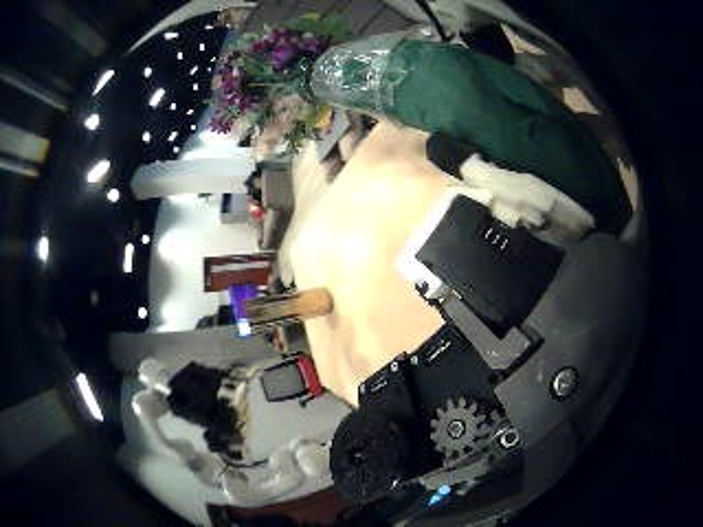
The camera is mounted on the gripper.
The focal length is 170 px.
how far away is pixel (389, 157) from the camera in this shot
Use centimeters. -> 36.7 cm
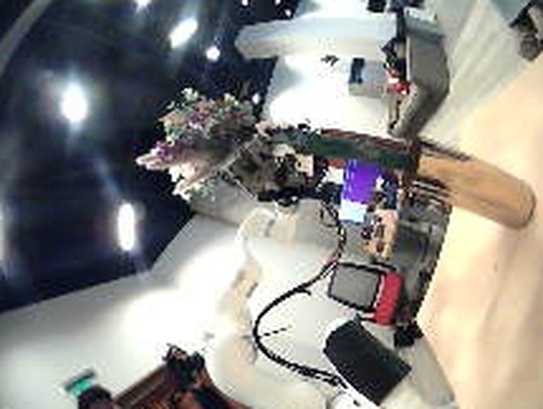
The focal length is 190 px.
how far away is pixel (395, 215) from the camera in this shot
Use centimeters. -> 114.2 cm
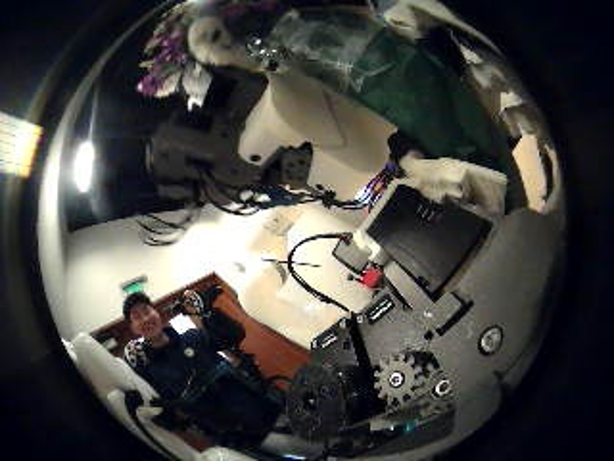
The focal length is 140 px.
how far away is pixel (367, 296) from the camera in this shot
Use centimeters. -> 198.6 cm
